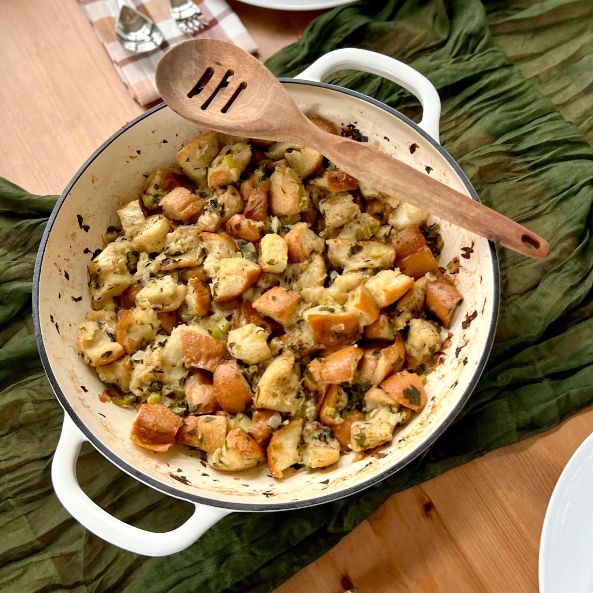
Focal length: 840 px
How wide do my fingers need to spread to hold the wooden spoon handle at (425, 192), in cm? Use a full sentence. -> A gripper closing on the wooden spoon handle at (425, 192) needs an opening of about 2.1 cm.
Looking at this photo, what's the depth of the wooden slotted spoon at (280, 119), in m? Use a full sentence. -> The wooden slotted spoon at (280, 119) is at a depth of 0.595 m.
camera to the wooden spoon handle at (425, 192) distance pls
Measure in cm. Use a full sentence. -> The distance between the lens and the wooden spoon handle at (425, 192) is 55.8 cm.
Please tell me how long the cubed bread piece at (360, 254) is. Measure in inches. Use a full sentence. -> The length of the cubed bread piece at (360, 254) is about 2.0 in.
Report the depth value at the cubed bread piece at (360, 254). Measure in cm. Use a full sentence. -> The camera sees the cubed bread piece at (360, 254) at a depth of 62.1 cm.
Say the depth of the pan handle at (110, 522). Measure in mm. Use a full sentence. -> The estimated depth of the pan handle at (110, 522) from the camera is 556 mm.
